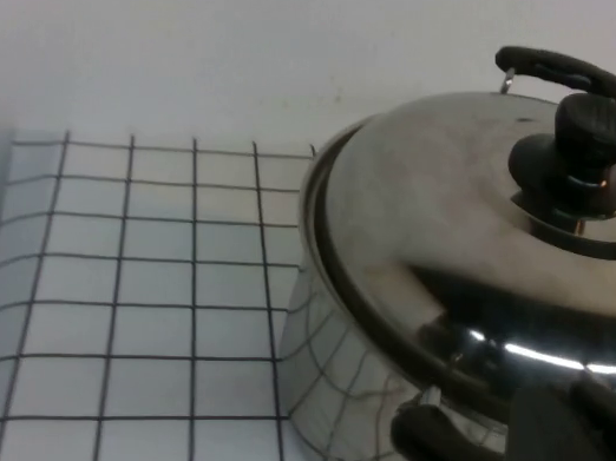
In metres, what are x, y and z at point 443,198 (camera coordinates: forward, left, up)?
(0.327, -0.061, 0.014)

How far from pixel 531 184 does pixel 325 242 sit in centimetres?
9.7

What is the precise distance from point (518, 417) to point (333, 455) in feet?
0.905

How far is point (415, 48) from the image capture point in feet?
1.833

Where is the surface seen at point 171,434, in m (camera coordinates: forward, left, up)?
(0.391, 0.076, -0.114)

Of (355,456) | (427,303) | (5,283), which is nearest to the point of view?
(427,303)

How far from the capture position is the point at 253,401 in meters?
0.416

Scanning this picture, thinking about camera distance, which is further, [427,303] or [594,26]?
[594,26]

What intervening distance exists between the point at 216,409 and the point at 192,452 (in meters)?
0.030

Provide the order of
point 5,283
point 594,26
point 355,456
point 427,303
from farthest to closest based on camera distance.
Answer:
point 594,26 > point 5,283 > point 355,456 > point 427,303

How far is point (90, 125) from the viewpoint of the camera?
574mm

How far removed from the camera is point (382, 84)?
577mm

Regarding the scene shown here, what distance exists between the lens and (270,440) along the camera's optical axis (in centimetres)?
39.9

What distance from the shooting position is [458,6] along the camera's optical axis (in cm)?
53.8

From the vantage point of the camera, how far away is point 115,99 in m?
0.560

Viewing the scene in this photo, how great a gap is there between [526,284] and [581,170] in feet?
0.210

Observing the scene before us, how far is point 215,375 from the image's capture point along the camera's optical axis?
0.426 meters

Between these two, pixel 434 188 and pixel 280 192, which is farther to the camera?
pixel 280 192

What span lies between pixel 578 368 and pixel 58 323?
0.302 metres

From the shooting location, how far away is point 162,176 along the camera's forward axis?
559mm

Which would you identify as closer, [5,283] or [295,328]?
[295,328]

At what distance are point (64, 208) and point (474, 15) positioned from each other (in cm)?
33.5

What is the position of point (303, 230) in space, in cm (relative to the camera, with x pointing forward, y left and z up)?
(34.3, 0.2, 0.0)
